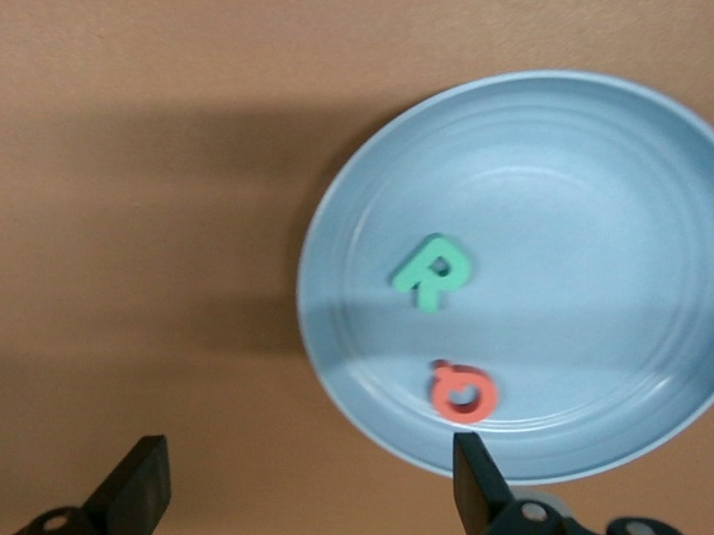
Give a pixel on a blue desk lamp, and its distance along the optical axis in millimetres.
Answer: I don't see any blue desk lamp in this image.
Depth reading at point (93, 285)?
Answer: The camera sees point (93, 285) at a depth of 258mm.
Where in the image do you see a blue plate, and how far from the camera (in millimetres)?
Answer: (646, 183), 209mm
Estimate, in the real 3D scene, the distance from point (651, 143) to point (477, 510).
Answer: As the crow flies, point (651, 143) to point (477, 510) is 162mm.
